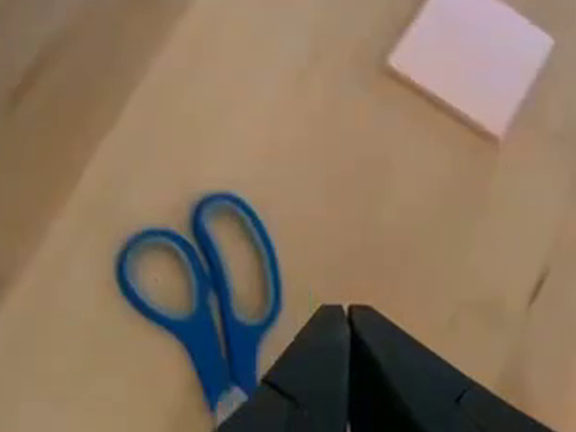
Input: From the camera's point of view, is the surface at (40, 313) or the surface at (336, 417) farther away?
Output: the surface at (40, 313)
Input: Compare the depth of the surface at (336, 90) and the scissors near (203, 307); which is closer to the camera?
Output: the scissors near (203, 307)
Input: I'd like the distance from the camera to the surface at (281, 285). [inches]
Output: 12.0 in
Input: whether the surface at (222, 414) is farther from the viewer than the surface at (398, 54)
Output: no
